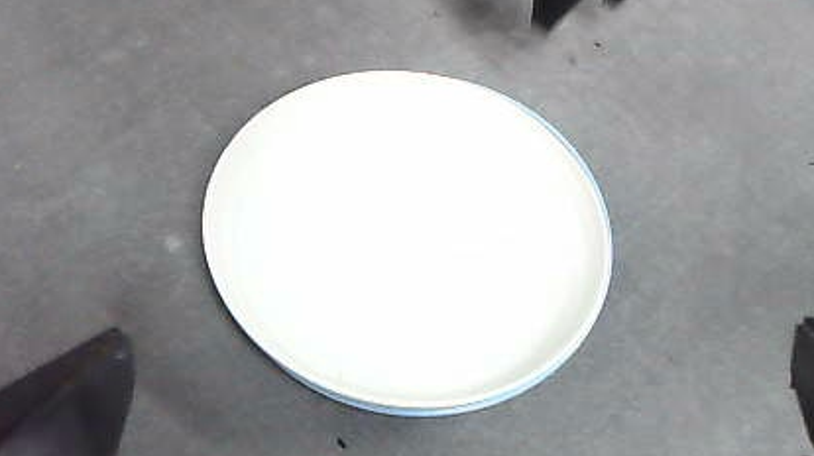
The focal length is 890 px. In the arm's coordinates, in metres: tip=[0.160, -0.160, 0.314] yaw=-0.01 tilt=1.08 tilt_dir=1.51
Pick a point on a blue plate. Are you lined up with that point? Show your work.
Blue plate: at (594, 203)
Where the gripper would land if lowered straight down: below the image
Offset right in the image ≈ 0.093 m
Offset up in the image ≈ 0.237 m
Image right, in the arm's axes = (cos(yaw), sin(yaw)) = (cos(-0.01), sin(-0.01)) = (1.000, -0.010)
Image up, in the arm's axes = (-sin(yaw), cos(yaw)) = (0.010, 1.000)
Move = offset right × image right + offset up × image up = 0.093 × (1.000, -0.010) + 0.237 × (0.010, 1.000) = (0.095, 0.236) m
Goal = tip + move = (0.160, -0.160) + (0.095, 0.236) = (0.255, 0.076) m
Distance to move = √(0.095² + 0.236²) = 0.254 m
Lined up (within 0.02 m)? 0.254 ≥ 0.02, so no
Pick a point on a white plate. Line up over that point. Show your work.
White plate: at (407, 236)
Where the gripper would land if lowered straight down: below the image
Offset right in the image ≈ -0.008 m
Offset up in the image ≈ 0.216 m
Image right, in the arm's axes = (cos(yaw), sin(yaw)) = (cos(-0.01), sin(-0.01)) = (1.000, -0.010)
Image up, in the arm's axes = (-sin(yaw), cos(yaw)) = (0.010, 1.000)
Move = offset right × image right + offset up × image up = -0.008 × (1.000, -0.010) + 0.216 × (0.010, 1.000) = (-0.006, 0.216) m
Goal = tip + move = (0.160, -0.160) + (-0.006, 0.216) = (0.154, 0.056) m
Distance to move = √((-0.006)² + 0.216²) = 0.216 m
Lined up before moving (within 0.02 m)? 0.216 ≥ 0.02, so no
